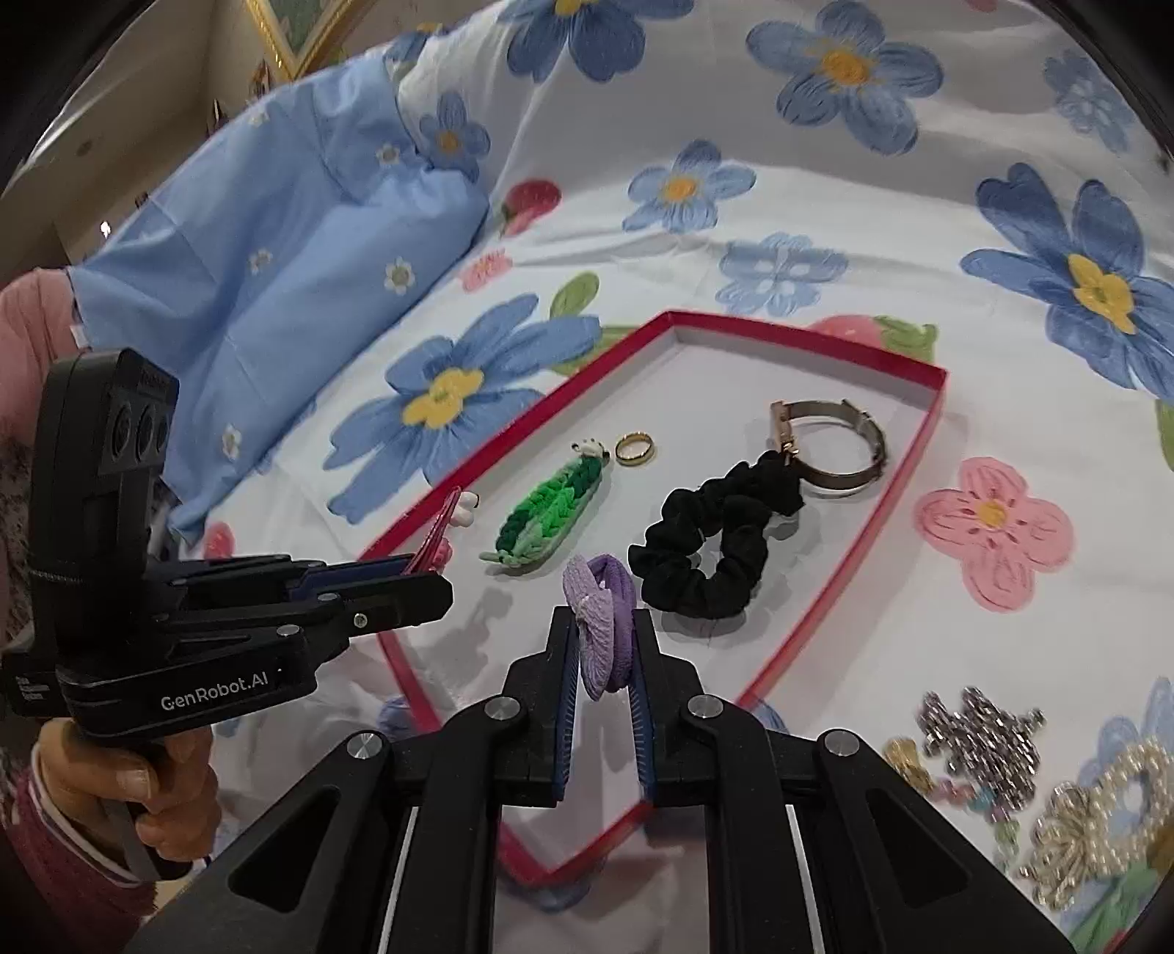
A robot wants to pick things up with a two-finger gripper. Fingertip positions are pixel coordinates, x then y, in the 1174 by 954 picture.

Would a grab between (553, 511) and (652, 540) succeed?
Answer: No

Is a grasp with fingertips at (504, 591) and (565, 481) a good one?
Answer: No

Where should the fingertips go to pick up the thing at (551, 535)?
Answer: [[522, 495], [594, 515]]

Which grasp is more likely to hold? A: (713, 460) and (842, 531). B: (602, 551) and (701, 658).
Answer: A

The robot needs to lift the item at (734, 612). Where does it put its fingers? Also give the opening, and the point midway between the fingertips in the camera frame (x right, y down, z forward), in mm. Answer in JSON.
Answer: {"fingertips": [[728, 467], [820, 528]], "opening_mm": 58, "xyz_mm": [79, -4, 194]}

